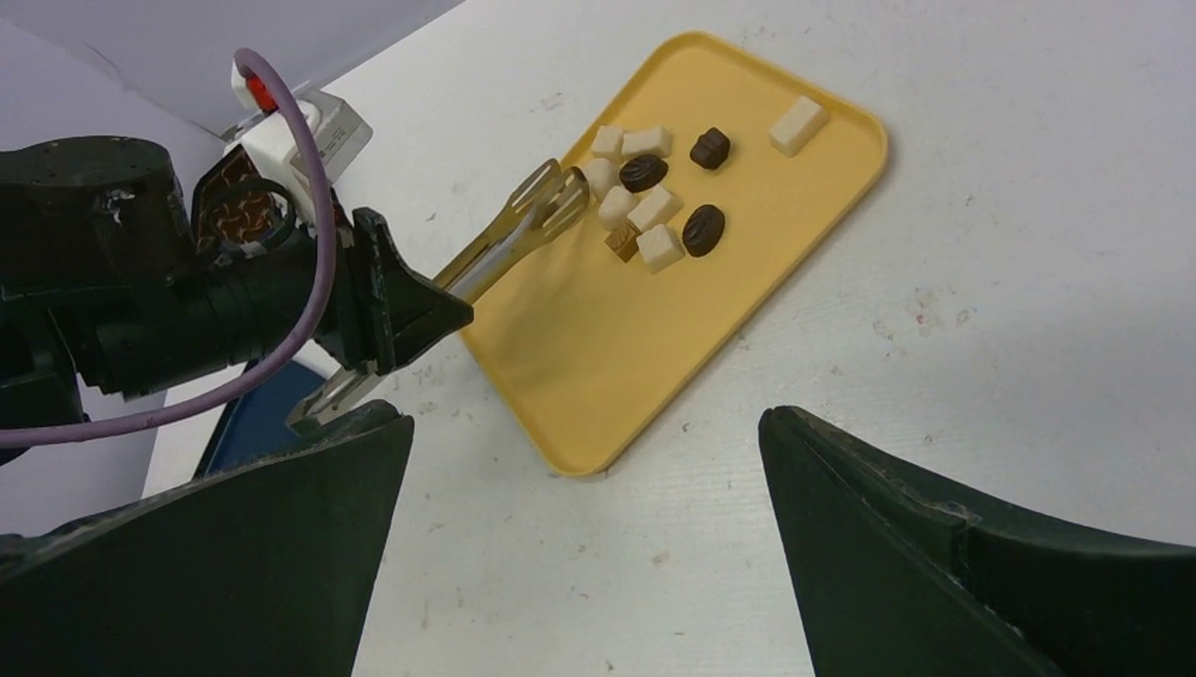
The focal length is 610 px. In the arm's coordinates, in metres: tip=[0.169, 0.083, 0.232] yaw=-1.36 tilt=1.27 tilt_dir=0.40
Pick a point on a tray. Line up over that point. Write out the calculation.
Tray: pixel (635, 353)
Going straight down, the gripper lands at: (804, 494)
Offset right in the image ≈ -0.103 m
Offset up in the image ≈ 0.101 m
Image right, in the arm's axes = (cos(yaw), sin(yaw)) = (cos(-1.36), sin(-1.36)) = (0.209, -0.978)
Image up, in the arm's axes = (-sin(yaw), cos(yaw)) = (0.978, 0.209)
Move = offset right * image right + offset up * image up = -0.103 * (0.209, -0.978) + 0.101 * (0.978, 0.209) = (0.077, 0.122) m
New position = tip + move = (0.169, 0.083) + (0.077, 0.122) = (0.246, 0.205) m
Distance to move = sqrt(0.077^2 + 0.122^2) = 0.144 m
Lined up before moving (within 0.02 m)? 0.144 >= 0.02, so no
